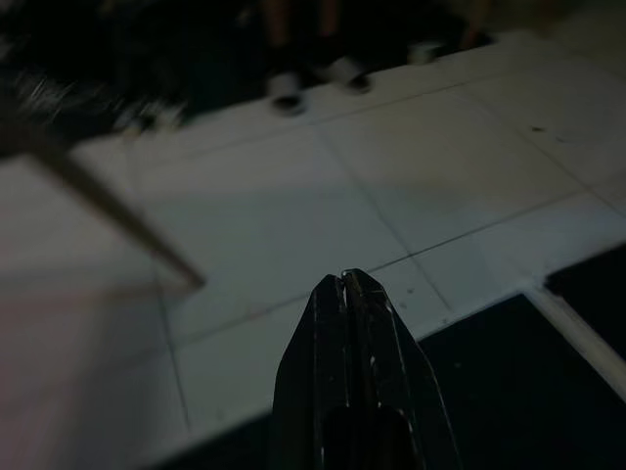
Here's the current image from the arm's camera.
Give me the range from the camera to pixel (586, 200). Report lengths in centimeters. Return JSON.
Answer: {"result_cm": 100.6}
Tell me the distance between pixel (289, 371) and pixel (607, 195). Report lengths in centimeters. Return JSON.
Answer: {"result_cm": 120.7}
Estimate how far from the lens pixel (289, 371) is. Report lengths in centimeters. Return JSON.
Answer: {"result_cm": 7.7}
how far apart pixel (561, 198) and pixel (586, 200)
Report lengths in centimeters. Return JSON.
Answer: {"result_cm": 5.9}
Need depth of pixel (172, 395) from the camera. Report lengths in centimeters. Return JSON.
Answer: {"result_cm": 77.4}
